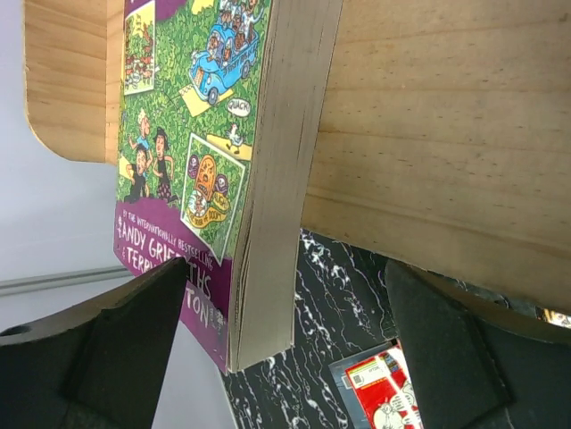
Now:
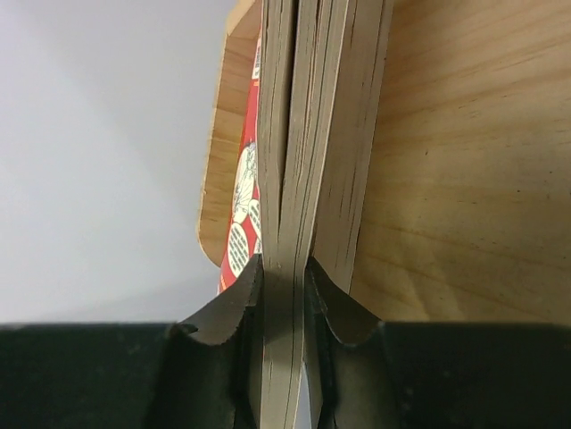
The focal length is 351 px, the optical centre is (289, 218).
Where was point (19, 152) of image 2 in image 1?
out of view
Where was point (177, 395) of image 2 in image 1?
on the gripper
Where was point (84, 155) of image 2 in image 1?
out of view
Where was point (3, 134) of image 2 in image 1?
out of view
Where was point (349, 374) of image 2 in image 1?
on the gripper
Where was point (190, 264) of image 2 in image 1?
[46, 194]
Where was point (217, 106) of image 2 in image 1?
out of view
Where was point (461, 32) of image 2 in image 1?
out of view
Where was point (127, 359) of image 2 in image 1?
on the gripper
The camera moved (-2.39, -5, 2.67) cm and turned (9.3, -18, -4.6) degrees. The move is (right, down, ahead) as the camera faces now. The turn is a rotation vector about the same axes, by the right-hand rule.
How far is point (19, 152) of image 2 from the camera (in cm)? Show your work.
In image 1: out of view, so can't triangulate
Depth: about 40.8 cm
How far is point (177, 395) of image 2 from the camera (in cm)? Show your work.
In image 1: it moves with the camera, so can't triangulate
Depth: about 3.7 cm
